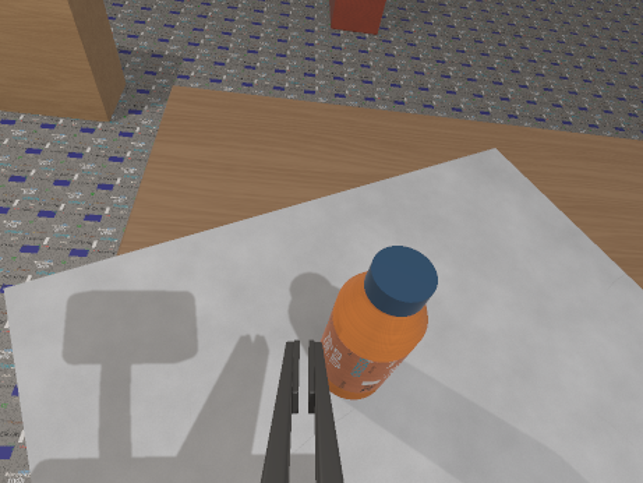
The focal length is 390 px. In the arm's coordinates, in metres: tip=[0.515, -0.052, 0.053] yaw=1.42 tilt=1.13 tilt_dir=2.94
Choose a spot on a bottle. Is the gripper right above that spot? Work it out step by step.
Bottle: pixel (377, 321)
Where the gripper would land if lowered vertically: (287, 404)
Error right in the image ~ 0.033 m
Error up in the image ~ 0.014 m
Image right, in the arm's axes = (cos(yaw), sin(yaw)) = (cos(1.42), sin(1.42)) = (0.150, 0.989)
Image up, in the arm's axes = (-sin(yaw), cos(yaw)) = (-0.989, 0.150)
Move = error right * image right + error up * image up = 0.033 * (0.150, 0.989) + 0.014 * (-0.989, 0.150) = (-0.009, 0.035) m
Target = tip + move = (0.515, -0.052) + (-0.009, 0.035) = (0.506, -0.017) m
Distance to move = sqrt((-0.009)**2 + 0.035**2) = 0.036 m
Lined up (within 0.02 m)? 0.036 >= 0.02, so no
